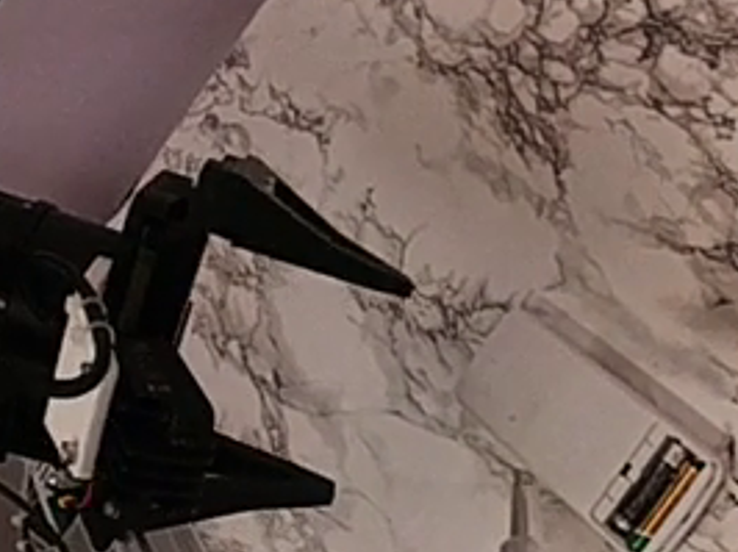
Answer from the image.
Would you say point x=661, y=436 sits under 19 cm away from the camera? no
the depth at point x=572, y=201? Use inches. about 18.0 in
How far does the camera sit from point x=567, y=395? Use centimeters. about 39.9 cm
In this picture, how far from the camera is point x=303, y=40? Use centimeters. about 67.5 cm
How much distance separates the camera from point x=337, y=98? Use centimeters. about 61.8 cm
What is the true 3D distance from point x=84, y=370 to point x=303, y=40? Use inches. about 17.9 in
